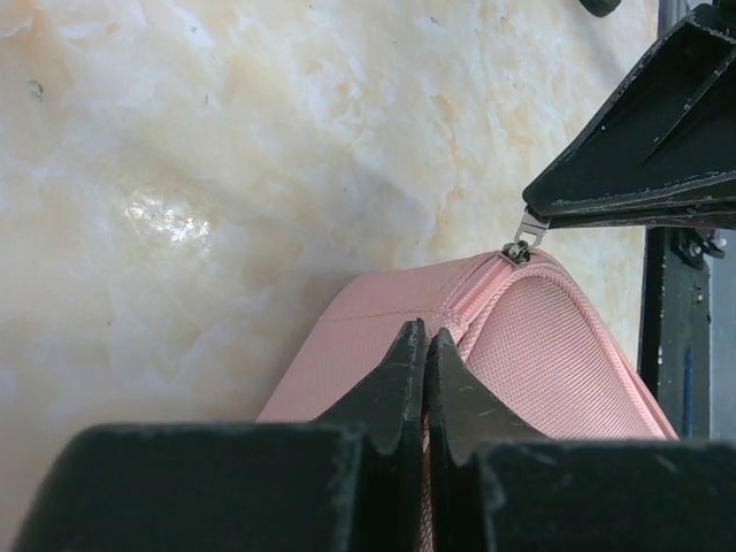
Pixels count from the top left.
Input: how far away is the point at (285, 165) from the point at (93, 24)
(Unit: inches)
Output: My estimate is 3.3 in.
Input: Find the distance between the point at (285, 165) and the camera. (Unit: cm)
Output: The point at (285, 165) sits about 22.8 cm away.
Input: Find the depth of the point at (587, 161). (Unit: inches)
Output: 6.6 in or so.
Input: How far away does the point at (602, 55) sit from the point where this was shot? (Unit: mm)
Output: 456 mm, roughly.
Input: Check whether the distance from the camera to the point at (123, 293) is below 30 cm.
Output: Yes.
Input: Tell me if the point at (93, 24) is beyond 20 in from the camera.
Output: No.
